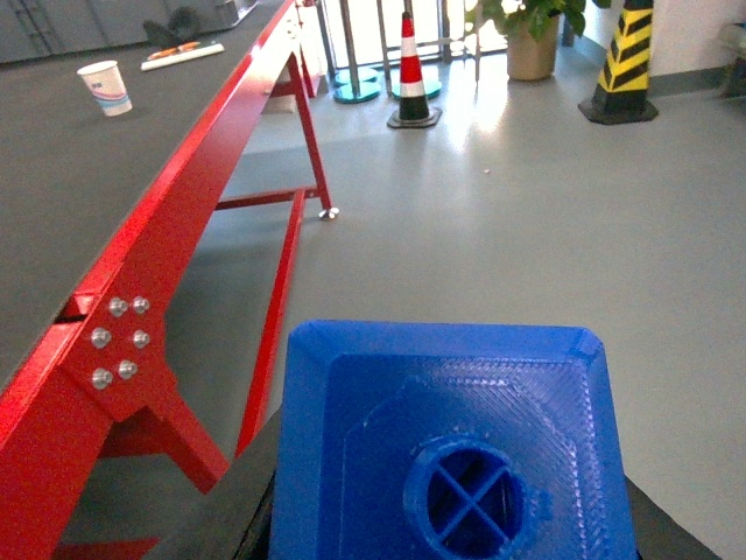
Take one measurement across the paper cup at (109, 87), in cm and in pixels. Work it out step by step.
Real size ≈ 6.5 cm
Endpoints: (92, 94), (124, 82)
Apparent size = √((124 - 92)² + (94 - 82)²) = 34 px
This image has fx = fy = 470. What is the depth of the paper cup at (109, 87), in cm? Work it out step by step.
Depth = focal length × real size / apparent size = 470 × 6.5 / 34 = 89.9 cm
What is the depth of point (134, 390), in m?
0.511
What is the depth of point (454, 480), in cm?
6.3
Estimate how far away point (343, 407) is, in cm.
6.2
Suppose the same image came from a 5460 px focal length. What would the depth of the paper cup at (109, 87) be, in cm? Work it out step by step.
Depth = focal length × real size / apparent size = 5460 × 6.5 / 34 = 1043.8 cm
